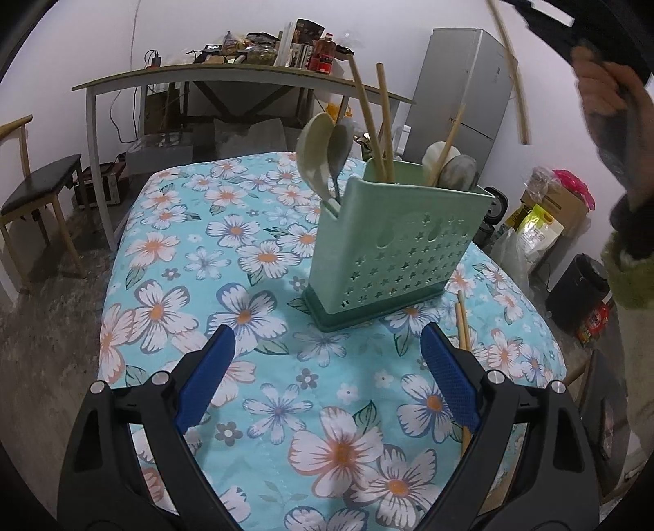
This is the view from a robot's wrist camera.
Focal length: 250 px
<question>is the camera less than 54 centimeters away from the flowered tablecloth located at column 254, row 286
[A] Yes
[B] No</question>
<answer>[A]</answer>
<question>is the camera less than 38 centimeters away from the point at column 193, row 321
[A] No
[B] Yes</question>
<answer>[B]</answer>
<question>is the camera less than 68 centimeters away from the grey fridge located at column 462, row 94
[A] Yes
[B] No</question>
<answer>[B]</answer>
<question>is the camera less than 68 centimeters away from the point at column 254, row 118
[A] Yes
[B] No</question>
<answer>[B]</answer>
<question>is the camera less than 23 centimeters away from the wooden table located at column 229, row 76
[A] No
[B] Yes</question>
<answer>[A]</answer>
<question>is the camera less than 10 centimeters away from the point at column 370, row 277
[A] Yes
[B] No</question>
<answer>[B]</answer>
